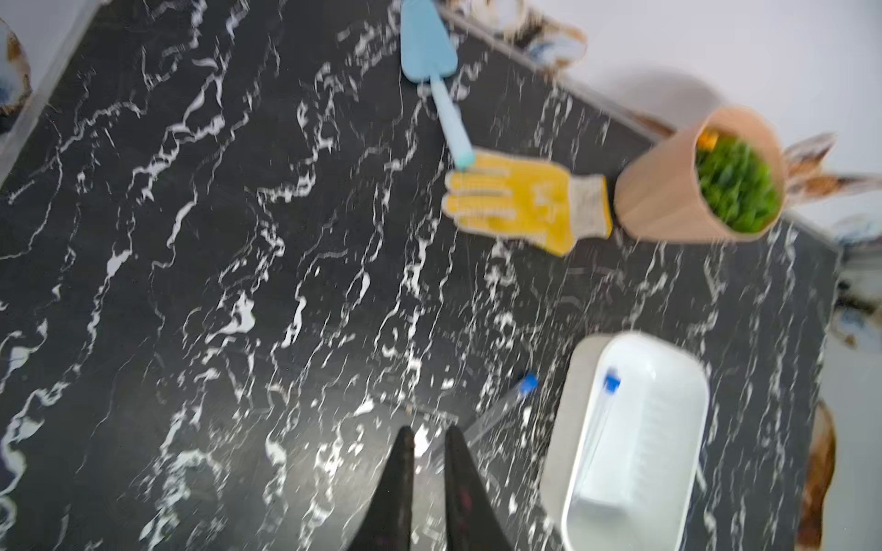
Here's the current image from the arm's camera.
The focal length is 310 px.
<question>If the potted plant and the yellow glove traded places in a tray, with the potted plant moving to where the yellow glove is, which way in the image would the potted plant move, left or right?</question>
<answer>left</answer>
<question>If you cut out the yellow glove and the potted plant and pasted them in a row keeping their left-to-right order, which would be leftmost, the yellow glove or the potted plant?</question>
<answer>the yellow glove</answer>
